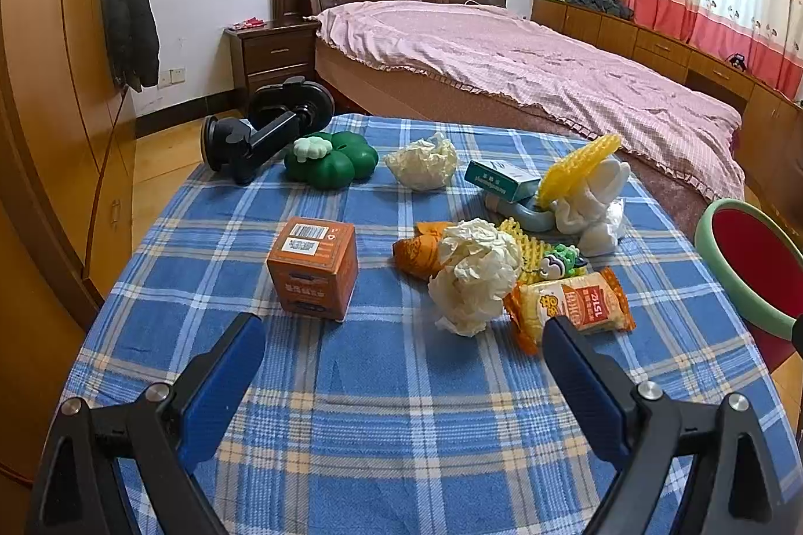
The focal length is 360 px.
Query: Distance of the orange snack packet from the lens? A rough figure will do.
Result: 8 inches
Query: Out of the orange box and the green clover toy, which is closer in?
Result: the orange box
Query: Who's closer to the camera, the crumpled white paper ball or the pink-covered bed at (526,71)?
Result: the crumpled white paper ball
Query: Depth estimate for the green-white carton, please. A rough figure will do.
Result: 12 inches
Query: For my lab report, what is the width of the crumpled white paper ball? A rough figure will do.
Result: 2 inches
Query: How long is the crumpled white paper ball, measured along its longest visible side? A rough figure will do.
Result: 3 inches
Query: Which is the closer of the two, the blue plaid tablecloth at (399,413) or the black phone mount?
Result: the blue plaid tablecloth
